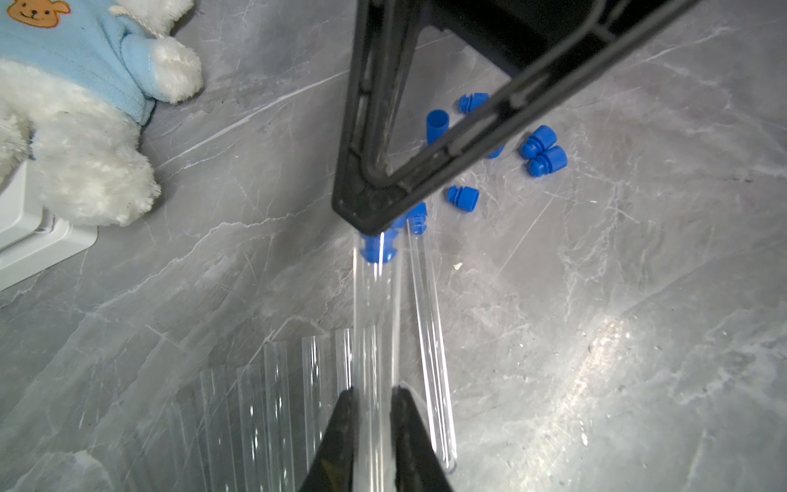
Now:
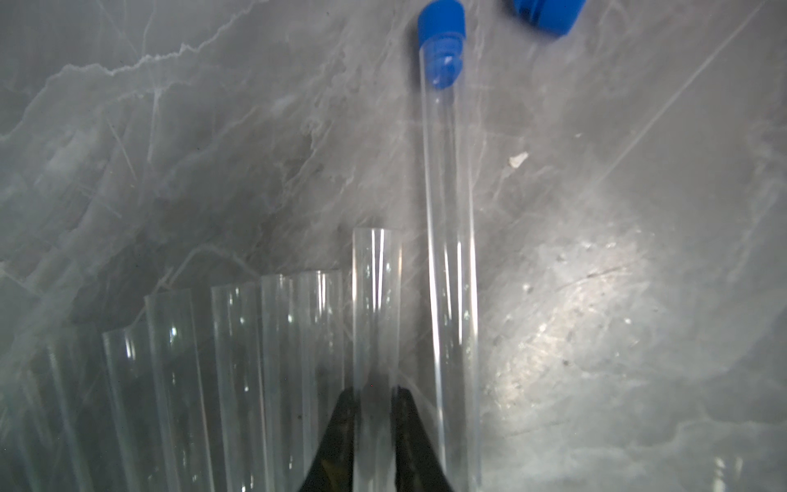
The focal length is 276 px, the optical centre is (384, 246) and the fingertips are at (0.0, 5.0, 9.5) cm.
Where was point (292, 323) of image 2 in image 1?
[345, 358]
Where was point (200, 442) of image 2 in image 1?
[287, 440]
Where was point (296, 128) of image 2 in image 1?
[346, 252]
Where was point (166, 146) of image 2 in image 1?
[275, 262]
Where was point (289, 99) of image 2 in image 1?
[343, 239]
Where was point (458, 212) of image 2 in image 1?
[430, 294]
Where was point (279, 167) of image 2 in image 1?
[337, 272]
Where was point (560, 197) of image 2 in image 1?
[479, 283]
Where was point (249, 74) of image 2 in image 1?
[322, 227]
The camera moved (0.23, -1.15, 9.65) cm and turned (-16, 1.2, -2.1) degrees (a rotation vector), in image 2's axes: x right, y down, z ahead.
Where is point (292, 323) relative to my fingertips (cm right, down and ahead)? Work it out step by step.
Same point in image 1: (345, 358)
Lens distortion: small, but non-square pixels can throw off triangulation
Estimated depth: about 10.9 cm
Right of the camera: about -3.7 cm
Down from the camera: about 2.9 cm
Offset = (right, down, depth) - fingertips = (-3.7, 2.9, 10.9) - (0.0, 5.0, 9.5) = (-3.7, -2.1, 1.4) cm
Between the fingers? no
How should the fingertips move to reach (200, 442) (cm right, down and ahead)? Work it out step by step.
Same point in image 1: (287, 440)
Lens distortion: small
With the camera's turn undone = (287, 440) rotated by (16, -1.2, 2.1) degrees = (289, 339)
Shift in y = 339 - 442 = -103 px
Pixels from centre = 339 - 246 = 93 px
Depth = (focal length * move down - pixels from centre * move ahead) / shift = (276 * (-1.15) - 93 * 9.65) / (-103) = (-317.4 - 897.45) / (-103) = -1214.85 / (-103) = 11.8 cm
Right of the camera: about -8.0 cm
Down from the camera: about 7.9 cm
Offset = (right, down, depth) - fingertips = (-8.0, 7.9, 11.8) - (0.0, 5.0, 9.5) = (-8.0, 2.9, 2.3) cm
Between the fingers? no
